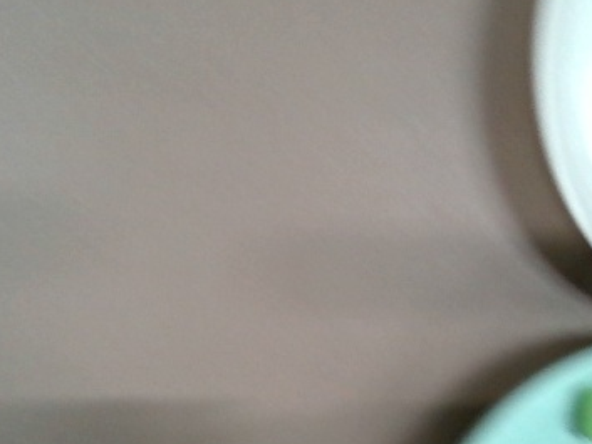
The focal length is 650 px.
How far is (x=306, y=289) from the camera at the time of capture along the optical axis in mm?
240

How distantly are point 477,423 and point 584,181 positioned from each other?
0.344 feet

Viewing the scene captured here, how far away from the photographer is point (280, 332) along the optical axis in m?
0.240

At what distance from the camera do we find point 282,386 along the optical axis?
24.0cm

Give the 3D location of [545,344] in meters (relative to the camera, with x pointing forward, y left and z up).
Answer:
(0.253, -0.102, -0.050)

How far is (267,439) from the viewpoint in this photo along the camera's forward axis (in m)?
0.240

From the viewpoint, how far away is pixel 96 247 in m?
0.231

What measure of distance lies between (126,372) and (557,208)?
0.176 metres

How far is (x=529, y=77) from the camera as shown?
0.817ft

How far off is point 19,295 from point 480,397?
17.5 cm

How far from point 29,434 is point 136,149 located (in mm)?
106

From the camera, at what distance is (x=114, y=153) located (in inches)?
9.10

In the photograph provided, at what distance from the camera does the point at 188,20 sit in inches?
9.16

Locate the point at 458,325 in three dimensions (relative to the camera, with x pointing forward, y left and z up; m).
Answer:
(0.248, -0.064, -0.041)

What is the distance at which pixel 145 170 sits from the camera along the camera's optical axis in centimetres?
23.3

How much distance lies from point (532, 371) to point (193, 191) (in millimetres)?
151

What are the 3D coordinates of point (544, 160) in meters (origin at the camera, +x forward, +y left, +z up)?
(0.251, -0.098, 0.025)

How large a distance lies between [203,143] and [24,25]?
0.219 ft
